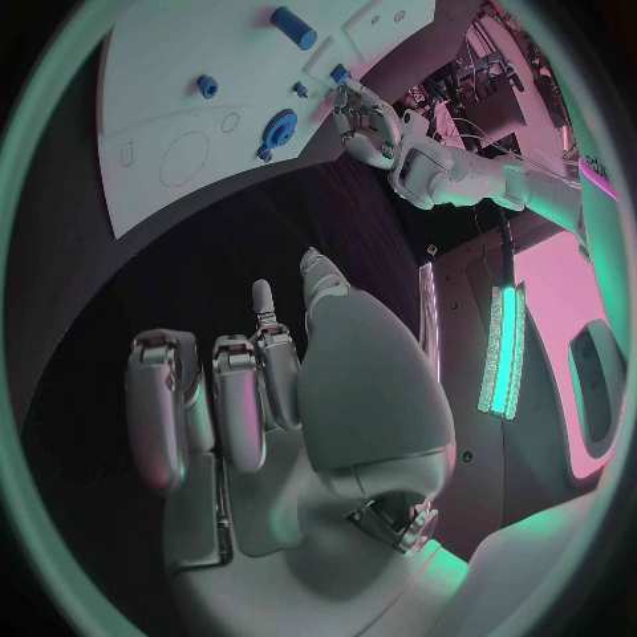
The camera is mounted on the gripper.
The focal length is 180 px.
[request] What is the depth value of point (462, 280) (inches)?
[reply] Around 81.3in
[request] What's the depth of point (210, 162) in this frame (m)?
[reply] Around 0.177m
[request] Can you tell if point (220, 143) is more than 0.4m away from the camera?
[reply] No
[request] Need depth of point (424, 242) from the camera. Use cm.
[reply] Around 263.7cm
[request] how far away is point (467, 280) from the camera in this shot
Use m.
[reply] Around 1.986m
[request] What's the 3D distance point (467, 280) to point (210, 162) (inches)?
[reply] Around 117.4in
